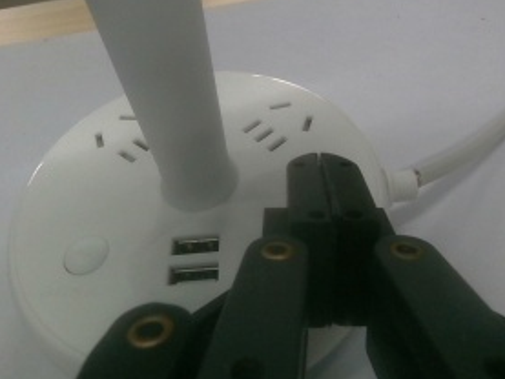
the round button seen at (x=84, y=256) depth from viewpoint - 11 centimetres
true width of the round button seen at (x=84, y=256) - 1 centimetre
